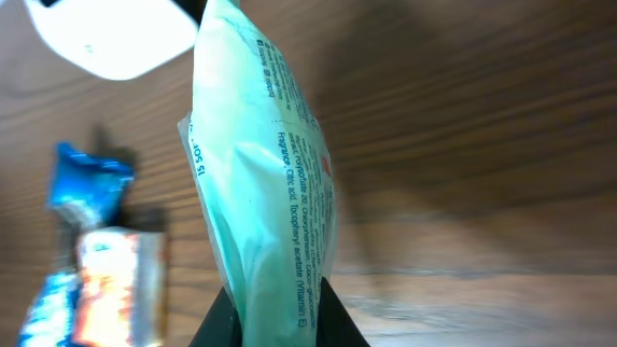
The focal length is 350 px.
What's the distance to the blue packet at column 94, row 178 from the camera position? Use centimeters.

~23.9 centimeters

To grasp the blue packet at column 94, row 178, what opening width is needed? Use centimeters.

~4.6 centimeters

